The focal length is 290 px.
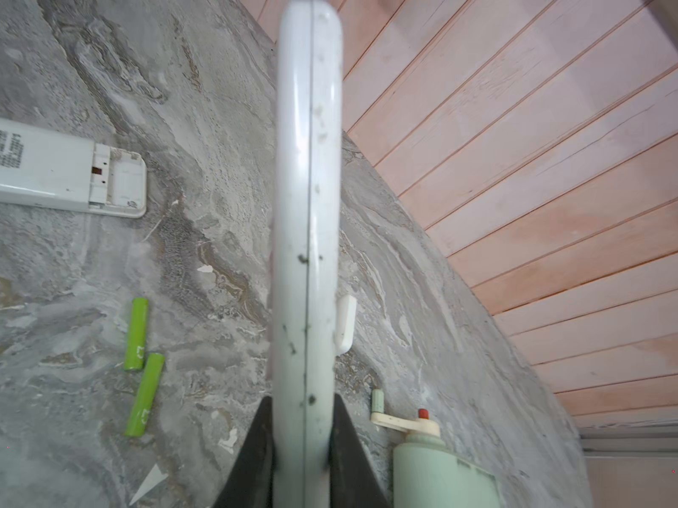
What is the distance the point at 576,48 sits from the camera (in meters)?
0.395

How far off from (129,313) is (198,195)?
0.116 metres

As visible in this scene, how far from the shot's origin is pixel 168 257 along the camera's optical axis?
8.11 inches

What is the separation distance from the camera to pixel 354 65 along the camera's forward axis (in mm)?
479

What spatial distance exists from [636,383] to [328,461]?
2.309ft

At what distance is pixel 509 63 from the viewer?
0.420 m

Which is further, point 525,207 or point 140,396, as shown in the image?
point 525,207

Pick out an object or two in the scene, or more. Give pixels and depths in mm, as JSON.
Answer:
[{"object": "tabletop", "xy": [23, 272], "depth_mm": 144}]

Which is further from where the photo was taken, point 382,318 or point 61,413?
point 382,318

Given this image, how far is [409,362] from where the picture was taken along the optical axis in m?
0.350

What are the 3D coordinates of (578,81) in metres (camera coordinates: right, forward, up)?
(0.300, 0.408, 0.207)

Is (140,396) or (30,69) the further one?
(30,69)

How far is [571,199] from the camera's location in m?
0.469

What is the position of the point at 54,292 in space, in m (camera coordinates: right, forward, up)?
(-0.173, 0.150, -0.022)

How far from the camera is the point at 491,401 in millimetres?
434

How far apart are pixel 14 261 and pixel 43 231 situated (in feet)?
0.078

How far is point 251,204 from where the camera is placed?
11.27 inches

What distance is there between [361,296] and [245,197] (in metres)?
0.168
